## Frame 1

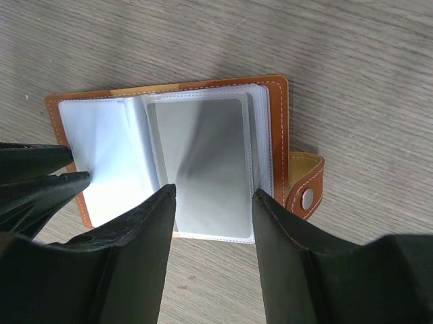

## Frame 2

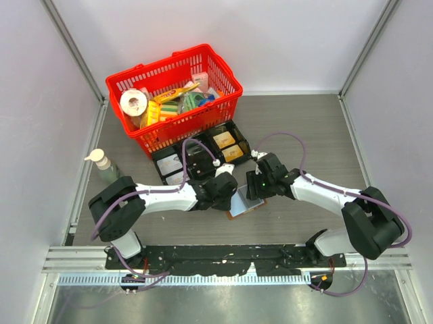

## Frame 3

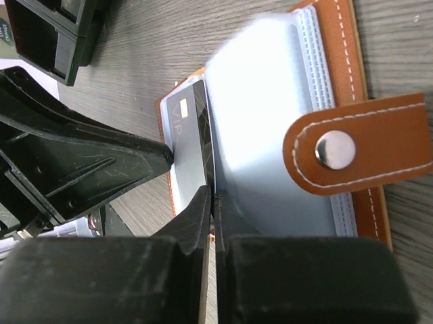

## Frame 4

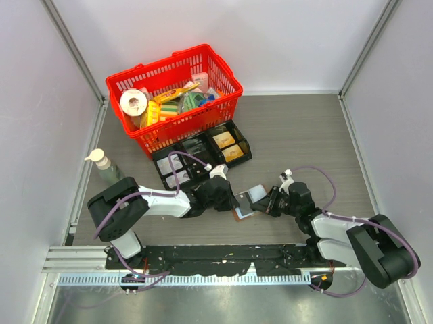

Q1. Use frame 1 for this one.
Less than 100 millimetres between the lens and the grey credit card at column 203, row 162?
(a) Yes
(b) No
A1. b

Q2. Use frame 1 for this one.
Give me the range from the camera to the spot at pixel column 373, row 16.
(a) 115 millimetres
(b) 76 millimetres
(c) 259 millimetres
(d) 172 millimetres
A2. a

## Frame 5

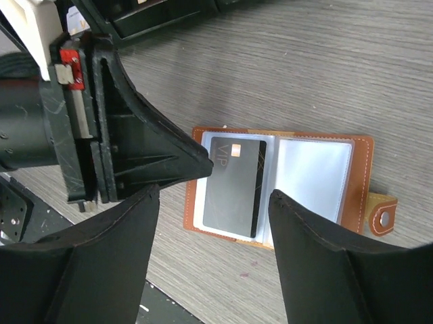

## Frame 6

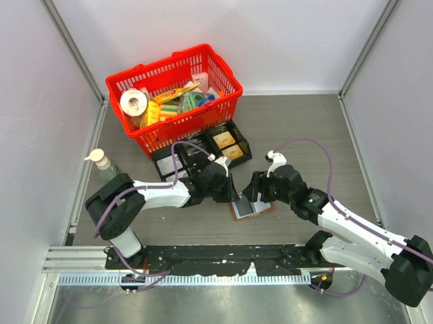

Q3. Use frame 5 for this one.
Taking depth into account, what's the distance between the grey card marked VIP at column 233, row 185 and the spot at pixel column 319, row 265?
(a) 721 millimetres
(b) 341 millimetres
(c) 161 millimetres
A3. c

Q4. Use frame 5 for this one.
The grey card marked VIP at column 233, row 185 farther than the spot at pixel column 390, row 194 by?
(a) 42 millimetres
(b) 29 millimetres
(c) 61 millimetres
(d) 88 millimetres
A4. a

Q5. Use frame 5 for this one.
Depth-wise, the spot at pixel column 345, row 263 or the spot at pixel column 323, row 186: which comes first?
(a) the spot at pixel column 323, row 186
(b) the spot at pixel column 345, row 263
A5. b

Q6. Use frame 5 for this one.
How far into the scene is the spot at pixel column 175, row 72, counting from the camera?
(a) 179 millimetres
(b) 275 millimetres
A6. b

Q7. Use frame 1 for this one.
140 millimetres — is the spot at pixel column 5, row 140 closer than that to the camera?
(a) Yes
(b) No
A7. b

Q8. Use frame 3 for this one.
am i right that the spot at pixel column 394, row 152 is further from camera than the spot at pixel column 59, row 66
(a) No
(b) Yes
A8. a

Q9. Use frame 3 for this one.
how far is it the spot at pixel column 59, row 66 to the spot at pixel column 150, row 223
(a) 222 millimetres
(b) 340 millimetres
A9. a

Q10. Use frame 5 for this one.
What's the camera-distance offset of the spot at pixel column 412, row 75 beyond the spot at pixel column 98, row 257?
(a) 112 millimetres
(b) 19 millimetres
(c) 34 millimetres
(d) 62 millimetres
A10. a

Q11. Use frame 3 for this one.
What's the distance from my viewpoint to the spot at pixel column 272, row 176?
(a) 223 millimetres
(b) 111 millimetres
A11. b

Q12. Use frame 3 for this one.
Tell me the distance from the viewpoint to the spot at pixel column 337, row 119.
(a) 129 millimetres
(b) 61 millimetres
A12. b

